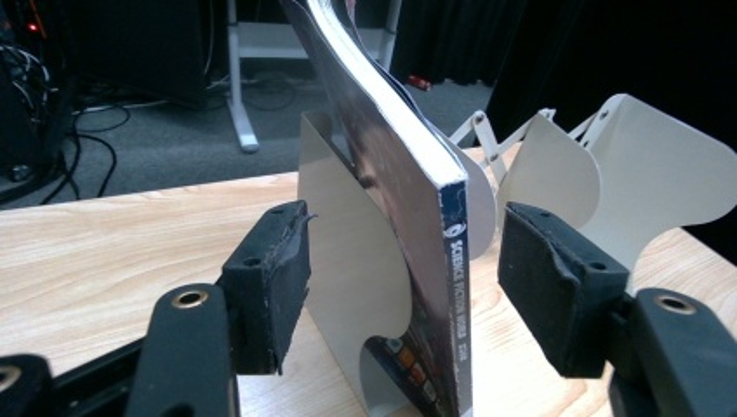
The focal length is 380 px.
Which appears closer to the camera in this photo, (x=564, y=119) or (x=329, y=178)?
(x=329, y=178)

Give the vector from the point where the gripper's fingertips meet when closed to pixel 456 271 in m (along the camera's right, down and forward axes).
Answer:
(0.015, 0.010, -0.009)

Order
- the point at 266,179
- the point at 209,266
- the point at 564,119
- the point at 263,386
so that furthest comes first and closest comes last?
the point at 564,119, the point at 266,179, the point at 209,266, the point at 263,386

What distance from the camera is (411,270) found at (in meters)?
0.158

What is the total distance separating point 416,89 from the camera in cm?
244.4

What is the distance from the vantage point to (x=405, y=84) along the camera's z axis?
252.0 cm

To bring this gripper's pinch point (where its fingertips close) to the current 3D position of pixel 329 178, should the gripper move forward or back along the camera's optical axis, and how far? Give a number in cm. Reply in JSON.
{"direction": "forward", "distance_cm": 10.7}

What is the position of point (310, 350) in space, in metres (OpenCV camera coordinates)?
(-0.047, 0.113, 0.301)

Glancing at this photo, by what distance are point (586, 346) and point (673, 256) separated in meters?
0.526

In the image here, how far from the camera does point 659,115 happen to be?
349 mm

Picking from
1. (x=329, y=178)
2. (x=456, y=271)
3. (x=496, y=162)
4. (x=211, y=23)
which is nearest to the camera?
(x=456, y=271)

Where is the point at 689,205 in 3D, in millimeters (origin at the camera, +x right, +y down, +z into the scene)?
(292, -3, 341)

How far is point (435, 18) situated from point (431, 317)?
251.4 centimetres

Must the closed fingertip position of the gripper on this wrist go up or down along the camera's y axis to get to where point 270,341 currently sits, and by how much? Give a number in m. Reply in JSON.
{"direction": "down", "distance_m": 0.018}

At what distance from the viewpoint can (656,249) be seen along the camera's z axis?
0.474 metres

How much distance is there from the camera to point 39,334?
27.4 centimetres

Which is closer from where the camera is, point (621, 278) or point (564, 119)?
point (621, 278)

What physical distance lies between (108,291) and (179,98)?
1484mm

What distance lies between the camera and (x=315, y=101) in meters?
2.008

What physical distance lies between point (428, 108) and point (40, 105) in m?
1.793

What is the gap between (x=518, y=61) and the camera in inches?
55.16

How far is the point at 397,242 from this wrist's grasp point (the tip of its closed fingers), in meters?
0.055

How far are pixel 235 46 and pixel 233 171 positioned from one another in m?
0.562

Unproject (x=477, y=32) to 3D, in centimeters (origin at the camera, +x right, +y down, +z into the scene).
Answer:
(68.7, -112.6, 238.5)

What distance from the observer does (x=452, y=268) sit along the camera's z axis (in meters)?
0.096

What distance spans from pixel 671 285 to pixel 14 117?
5.262 feet

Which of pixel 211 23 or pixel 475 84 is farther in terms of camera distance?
pixel 475 84
